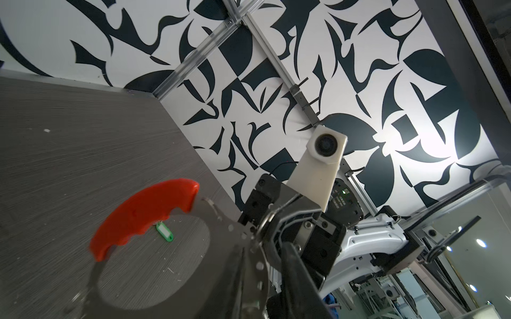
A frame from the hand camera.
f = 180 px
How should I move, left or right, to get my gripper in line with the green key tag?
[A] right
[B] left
[B] left
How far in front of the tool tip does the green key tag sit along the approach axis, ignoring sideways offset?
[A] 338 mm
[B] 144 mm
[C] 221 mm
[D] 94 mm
[C] 221 mm
